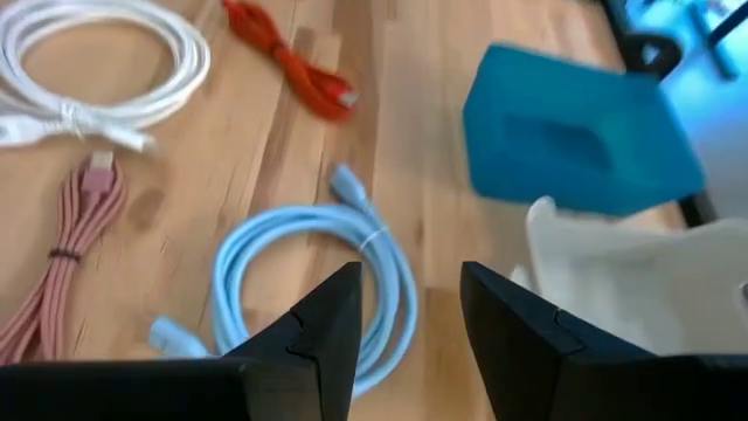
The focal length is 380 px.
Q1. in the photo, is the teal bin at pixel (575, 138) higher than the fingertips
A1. yes

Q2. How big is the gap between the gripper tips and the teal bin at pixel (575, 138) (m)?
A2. 0.347

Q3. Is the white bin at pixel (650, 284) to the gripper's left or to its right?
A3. right

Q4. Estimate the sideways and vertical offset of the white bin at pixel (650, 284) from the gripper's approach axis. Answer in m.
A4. right: 0.212 and down: 0.111

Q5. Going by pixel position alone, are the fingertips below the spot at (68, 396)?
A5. no

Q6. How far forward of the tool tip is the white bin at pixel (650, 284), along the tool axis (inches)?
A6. 6.9

